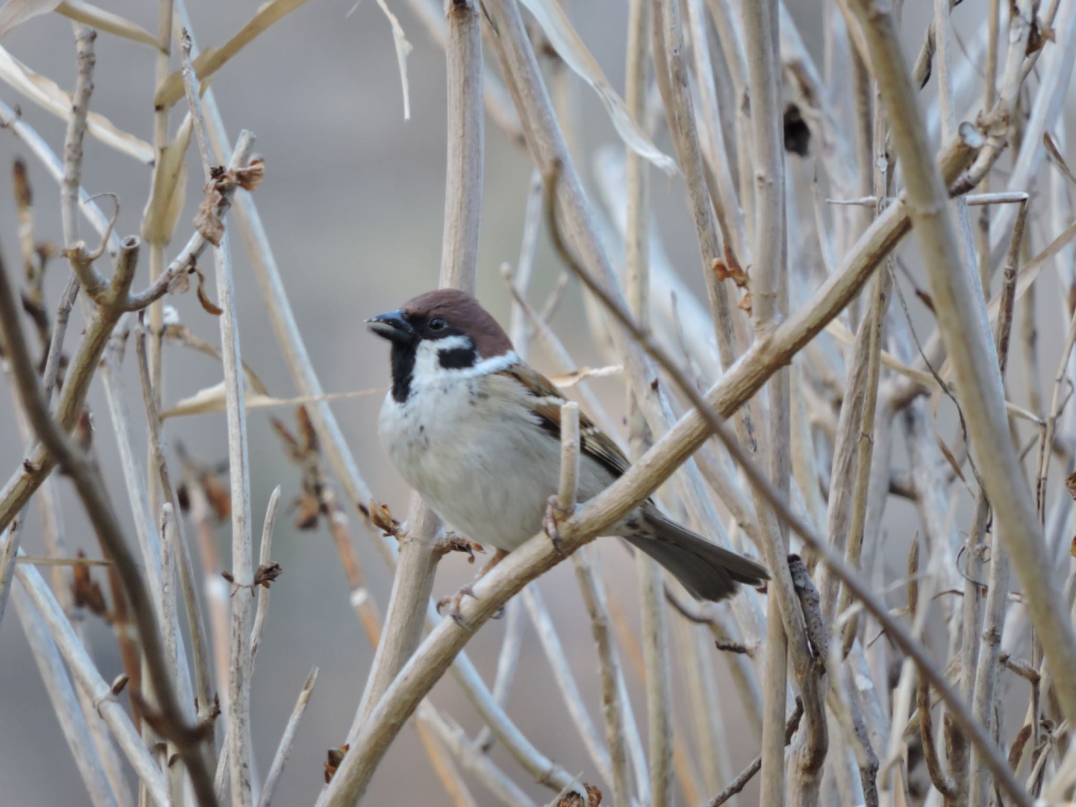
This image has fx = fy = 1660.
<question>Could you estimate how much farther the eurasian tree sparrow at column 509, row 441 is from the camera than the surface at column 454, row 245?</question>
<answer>around 7.2 cm</answer>
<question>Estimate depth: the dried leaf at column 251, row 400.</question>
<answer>around 42.5 cm</answer>
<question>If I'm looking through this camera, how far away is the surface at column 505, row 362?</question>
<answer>around 51.9 cm</answer>
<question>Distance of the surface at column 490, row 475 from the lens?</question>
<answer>around 47.9 cm</answer>
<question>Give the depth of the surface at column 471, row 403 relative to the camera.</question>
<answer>around 49.5 cm</answer>
